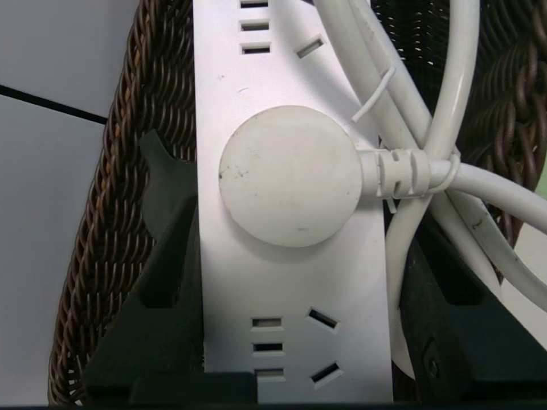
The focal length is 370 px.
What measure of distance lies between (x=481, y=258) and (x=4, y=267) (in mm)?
218

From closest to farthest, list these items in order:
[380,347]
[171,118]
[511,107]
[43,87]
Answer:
[380,347] < [511,107] < [43,87] < [171,118]

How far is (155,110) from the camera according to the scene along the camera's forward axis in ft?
0.70

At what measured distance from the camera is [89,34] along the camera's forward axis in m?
0.19

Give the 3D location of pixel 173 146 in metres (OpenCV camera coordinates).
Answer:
(-0.063, -0.037, 0.230)

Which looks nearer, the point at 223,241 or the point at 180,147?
the point at 223,241

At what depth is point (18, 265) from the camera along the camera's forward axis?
0.633ft

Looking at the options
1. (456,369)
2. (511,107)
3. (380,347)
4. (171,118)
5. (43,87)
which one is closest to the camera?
(456,369)

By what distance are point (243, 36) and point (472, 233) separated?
0.09 metres

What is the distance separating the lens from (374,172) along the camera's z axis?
90mm

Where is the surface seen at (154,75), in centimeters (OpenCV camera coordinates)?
(-6.7, -7.3, 20.6)

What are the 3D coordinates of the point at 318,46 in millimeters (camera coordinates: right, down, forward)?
(13, -45, 105)

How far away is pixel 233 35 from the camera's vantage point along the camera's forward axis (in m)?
0.11

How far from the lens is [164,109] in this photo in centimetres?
21.8

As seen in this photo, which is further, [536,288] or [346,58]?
[536,288]

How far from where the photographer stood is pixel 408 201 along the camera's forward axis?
0.326 ft

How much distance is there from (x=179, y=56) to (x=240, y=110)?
13.6cm

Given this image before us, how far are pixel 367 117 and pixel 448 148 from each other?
23 mm

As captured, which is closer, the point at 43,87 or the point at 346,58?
the point at 346,58

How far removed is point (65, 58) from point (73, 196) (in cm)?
7.4

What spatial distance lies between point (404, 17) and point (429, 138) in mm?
134

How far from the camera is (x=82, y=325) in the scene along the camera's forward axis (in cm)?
21.5

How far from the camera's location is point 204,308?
10.2 centimetres
